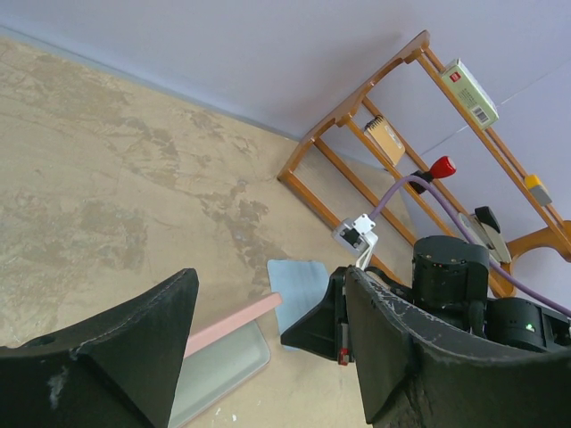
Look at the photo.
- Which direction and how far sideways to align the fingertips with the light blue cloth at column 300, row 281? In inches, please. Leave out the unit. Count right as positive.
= 1.0
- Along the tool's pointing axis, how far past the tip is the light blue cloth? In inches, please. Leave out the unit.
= 8.5
